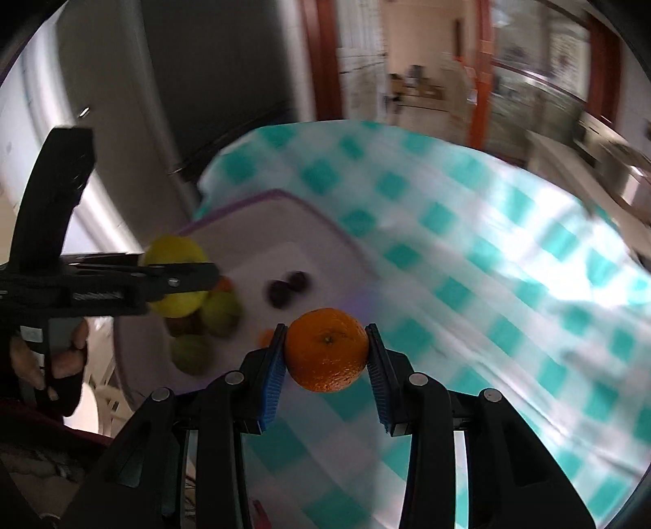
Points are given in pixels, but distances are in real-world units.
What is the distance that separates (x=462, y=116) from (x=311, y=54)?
5.023 ft

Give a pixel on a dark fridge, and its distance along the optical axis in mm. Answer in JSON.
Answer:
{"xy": [228, 81], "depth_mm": 571}

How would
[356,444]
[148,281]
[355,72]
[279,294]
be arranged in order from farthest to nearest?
[355,72], [279,294], [356,444], [148,281]

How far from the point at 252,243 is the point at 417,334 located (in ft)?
1.025

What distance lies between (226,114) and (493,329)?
858mm

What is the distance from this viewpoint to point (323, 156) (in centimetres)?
41.3

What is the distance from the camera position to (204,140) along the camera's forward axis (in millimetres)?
574

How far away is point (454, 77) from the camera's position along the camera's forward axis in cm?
141.8

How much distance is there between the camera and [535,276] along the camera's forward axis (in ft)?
1.094

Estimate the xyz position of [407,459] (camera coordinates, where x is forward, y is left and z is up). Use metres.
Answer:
(0.218, -0.092, -0.218)

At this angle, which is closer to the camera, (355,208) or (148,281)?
(148,281)

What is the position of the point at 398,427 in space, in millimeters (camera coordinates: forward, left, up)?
(62, -21, -47)

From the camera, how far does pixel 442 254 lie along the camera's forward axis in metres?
0.421

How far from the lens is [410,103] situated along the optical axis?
12.277ft

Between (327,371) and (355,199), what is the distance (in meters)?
0.397

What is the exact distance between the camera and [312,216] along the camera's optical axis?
1.157ft

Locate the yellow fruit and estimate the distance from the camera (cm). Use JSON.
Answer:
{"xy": [173, 252], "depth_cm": 16.0}

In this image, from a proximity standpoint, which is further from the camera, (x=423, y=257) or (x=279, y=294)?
(x=423, y=257)

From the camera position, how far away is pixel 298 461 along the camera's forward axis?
22.9cm
